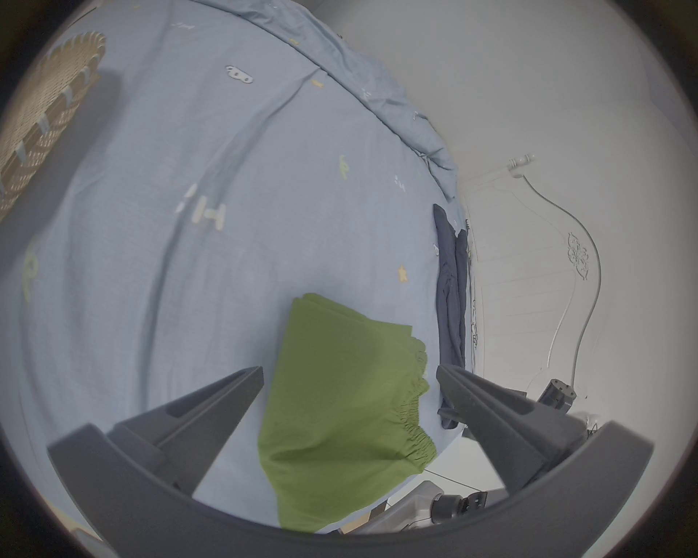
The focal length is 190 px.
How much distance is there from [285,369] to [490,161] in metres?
1.59

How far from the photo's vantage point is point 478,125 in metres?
1.05

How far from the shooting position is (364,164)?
33.5cm

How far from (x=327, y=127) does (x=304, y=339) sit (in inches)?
13.57

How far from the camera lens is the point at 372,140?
1.268 feet

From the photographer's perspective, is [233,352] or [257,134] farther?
[257,134]

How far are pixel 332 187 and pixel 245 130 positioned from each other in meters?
0.14

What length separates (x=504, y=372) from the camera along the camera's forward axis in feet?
1.99

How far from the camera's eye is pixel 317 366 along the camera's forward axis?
0.15m

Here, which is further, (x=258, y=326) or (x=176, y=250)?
(x=258, y=326)

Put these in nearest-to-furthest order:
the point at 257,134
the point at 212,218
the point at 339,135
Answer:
the point at 212,218
the point at 257,134
the point at 339,135

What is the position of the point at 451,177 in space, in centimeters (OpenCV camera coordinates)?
(45.9, -45.6, 71.0)

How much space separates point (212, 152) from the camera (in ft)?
0.47

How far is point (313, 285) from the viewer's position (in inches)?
8.38

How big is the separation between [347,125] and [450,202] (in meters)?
0.69

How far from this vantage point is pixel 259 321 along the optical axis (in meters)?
0.16

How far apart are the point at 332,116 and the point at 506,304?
3.150 feet

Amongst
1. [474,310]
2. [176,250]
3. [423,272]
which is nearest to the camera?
[176,250]

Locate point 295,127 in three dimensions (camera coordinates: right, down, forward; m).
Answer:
(-0.080, -0.227, 0.227)

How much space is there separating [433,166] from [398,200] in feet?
1.54

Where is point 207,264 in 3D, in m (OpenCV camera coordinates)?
(-0.122, -0.012, 0.138)

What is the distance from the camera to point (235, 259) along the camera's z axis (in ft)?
0.51

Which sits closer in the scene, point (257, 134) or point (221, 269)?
point (221, 269)
